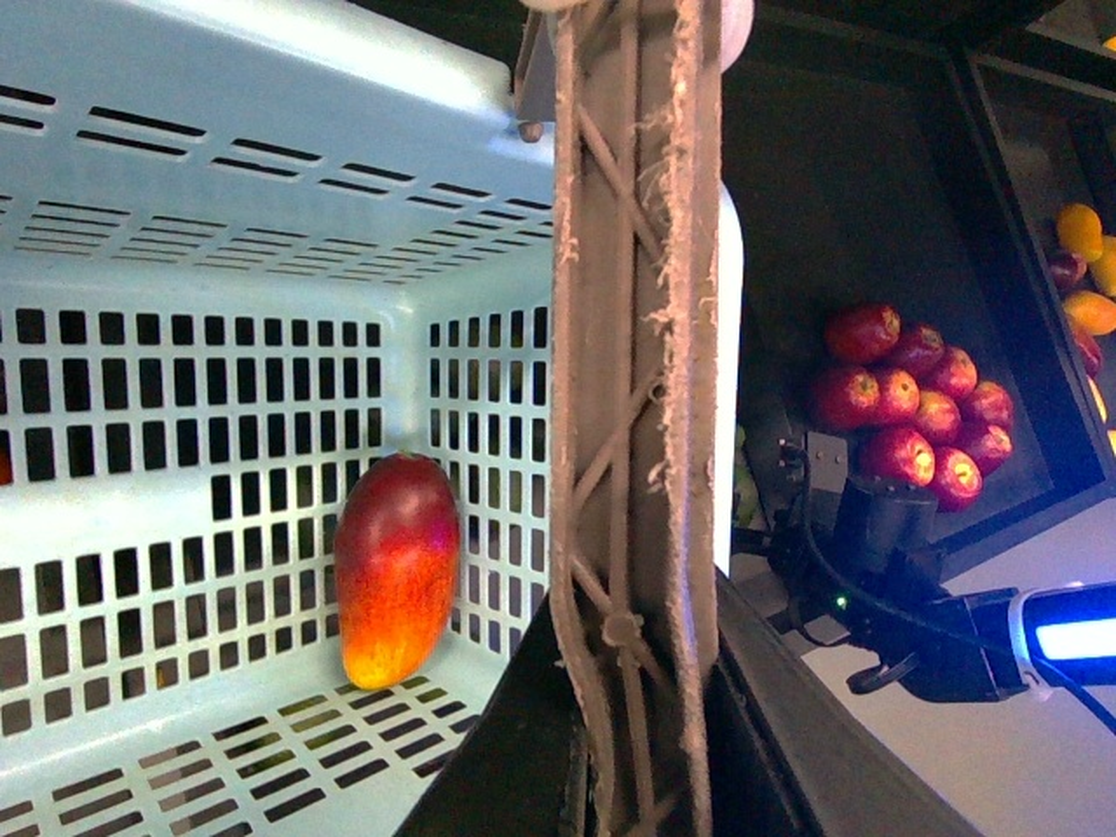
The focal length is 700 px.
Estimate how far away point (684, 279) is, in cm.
6.8
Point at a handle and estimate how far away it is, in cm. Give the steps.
Location: (637, 349)
Edges: (551, 418), (715, 418)
Apparent size = 715 - 551 = 164 px
Physical size ≈ 1.7 cm
Depth = focal length * physical size / apparent size = 700 * 1.7 / 164 = 7.3 cm
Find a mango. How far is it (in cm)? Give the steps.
Location: (398, 558)
Edges: (396, 454), (396, 684)
Apparent size = 684 - 454 = 230 px
Physical size ≈ 11.4 cm
Depth = focal length * physical size / apparent size = 700 * 11.4 / 230 = 34.7 cm
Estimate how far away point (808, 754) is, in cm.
6.2
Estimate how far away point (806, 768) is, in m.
0.061
